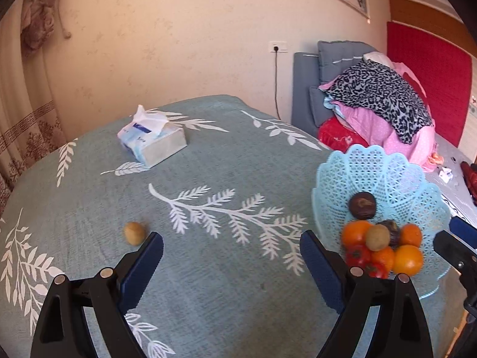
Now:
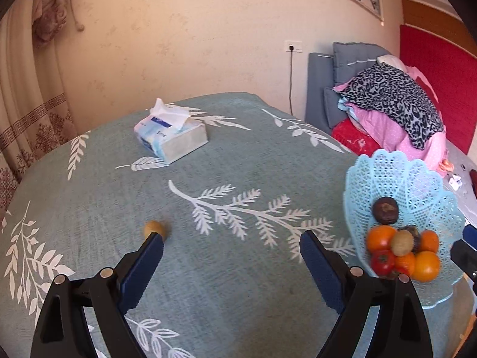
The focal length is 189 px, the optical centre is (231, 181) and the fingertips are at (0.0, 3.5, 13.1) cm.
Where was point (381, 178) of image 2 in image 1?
[358, 173]
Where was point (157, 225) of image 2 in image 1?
[137, 226]
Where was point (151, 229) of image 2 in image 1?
[131, 230]
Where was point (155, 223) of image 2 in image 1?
[135, 225]
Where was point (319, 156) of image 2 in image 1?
[296, 155]
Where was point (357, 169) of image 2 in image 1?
[330, 165]
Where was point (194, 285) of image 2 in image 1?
[170, 281]
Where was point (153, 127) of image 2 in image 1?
[135, 133]
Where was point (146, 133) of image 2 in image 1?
[128, 139]
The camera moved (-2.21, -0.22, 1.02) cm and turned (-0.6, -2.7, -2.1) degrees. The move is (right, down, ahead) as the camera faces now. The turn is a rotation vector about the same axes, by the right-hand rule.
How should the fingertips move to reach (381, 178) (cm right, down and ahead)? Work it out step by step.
Same point in image 1: (358, 173)
Lens distortion: too large to triangulate
Estimated depth: about 20.4 cm
Right of the camera: about 21.3 cm
Down from the camera: about -0.4 cm
Offset = (right, down, depth) - fingertips = (21.3, -0.4, 20.4) - (0.0, 3.5, 13.1) = (21.3, -3.9, 7.3) cm
Between the fingers? no
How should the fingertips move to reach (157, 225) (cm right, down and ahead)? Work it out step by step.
Same point in image 1: (137, 226)
Lens distortion: too large to triangulate
Estimated depth: about 19.1 cm
Right of the camera: about -8.1 cm
Down from the camera: about 4.8 cm
Offset = (right, down, depth) - fingertips = (-8.1, 4.8, 19.1) - (0.0, 3.5, 13.1) = (-8.1, 1.3, 6.0) cm
Between the fingers? no
